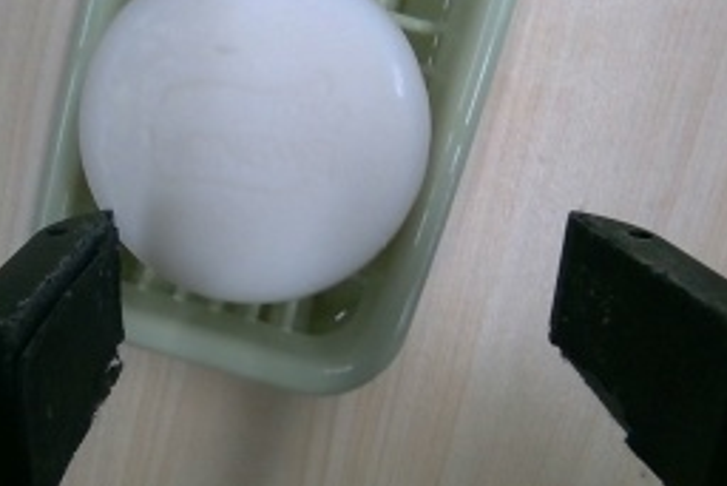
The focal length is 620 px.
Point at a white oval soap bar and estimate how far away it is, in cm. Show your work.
Location: (257, 109)
Endpoints: (80, 126), (430, 126)
Span in pixels = 430 - 80 = 350 px
Actual span ~ 6.3 cm
Depth = focal length * actual span / span in pixels = 620 * 6.3 / 350 = 11.2 cm
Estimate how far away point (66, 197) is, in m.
0.135
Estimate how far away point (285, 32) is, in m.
0.105
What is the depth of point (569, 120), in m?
0.156
